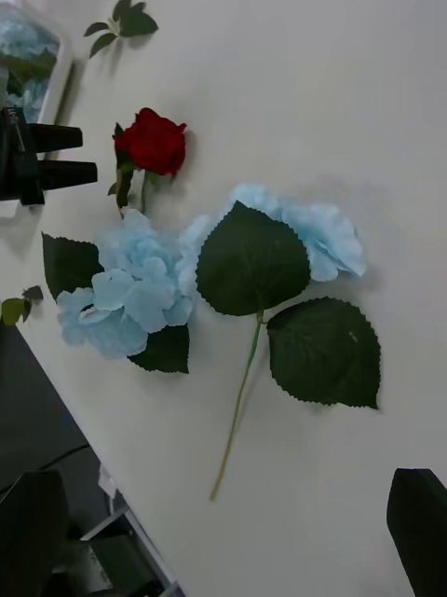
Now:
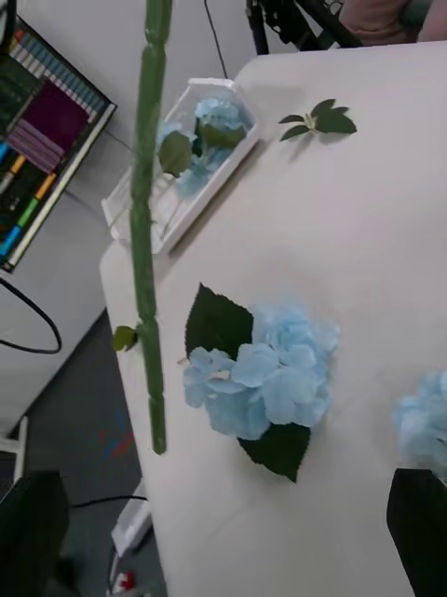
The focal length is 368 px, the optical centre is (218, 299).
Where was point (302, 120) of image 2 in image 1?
[106, 27]
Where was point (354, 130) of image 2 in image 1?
[156, 27]
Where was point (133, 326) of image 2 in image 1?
[21, 296]
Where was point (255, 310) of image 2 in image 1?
[99, 240]
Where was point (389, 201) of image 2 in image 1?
[199, 96]
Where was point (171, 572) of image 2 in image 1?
[121, 482]
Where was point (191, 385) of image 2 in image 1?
[68, 328]
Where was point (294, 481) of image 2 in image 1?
[187, 372]
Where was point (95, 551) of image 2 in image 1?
[91, 503]
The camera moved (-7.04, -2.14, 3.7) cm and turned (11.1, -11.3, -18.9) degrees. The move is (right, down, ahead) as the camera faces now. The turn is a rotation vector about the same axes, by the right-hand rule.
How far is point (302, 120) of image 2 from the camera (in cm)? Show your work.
In image 1: (106, 27)
Lens distortion: small
Corrected for the turn = (106, 27) rotated by (-11.1, 11.3, 18.9) degrees = (259, 120)
Disparity in x = 259 − 302 = -43 px
Pixels from centre = 259 − 218 = 41 px
Depth = (focal length × move right − pixels from centre × move ahead) / disparity = (368 × (-7.04) − 41 × 3.7) / (-43) = (-2590.72 − 151.7) / (-43) = -2742.42 / (-43) = 63.8 cm
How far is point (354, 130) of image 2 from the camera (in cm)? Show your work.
In image 1: (156, 27)
Lens distortion: too large to triangulate
Depth by eye ≈ 53.9 cm
